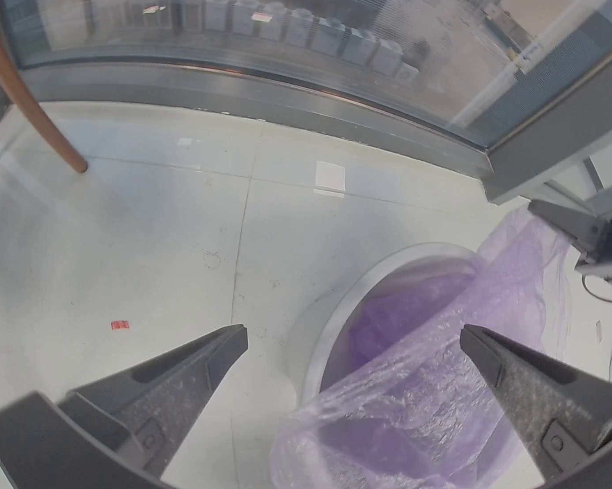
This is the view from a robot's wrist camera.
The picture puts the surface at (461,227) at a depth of 50.1 cm.
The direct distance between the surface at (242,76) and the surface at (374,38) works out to 27.1 cm.
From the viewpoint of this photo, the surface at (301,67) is 39.2 cm away.
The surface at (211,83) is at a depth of 37.2 cm.
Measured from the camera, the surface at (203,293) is 32.8 cm away.
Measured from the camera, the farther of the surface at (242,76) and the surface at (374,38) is the surface at (242,76).
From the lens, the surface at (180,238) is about 33.6 cm away.
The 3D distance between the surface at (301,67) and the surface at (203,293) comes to 45.5 cm.
